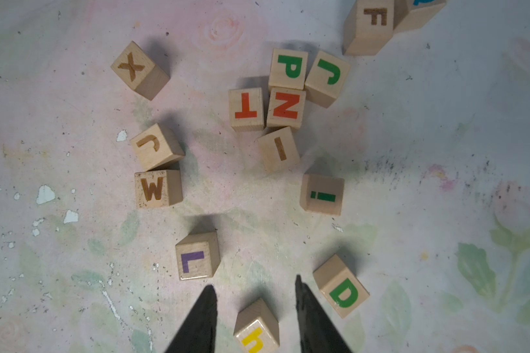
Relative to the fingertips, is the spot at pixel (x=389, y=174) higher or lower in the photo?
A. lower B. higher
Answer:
B
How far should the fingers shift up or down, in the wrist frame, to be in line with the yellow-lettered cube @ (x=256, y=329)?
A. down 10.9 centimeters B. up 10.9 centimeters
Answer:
A
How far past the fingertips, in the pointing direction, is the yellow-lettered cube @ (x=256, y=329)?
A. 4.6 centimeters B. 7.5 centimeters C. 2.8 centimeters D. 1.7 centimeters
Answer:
A
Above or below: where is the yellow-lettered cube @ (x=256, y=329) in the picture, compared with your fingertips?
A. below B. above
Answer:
A
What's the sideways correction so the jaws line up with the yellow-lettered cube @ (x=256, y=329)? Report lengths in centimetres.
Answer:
right 0.5 centimeters
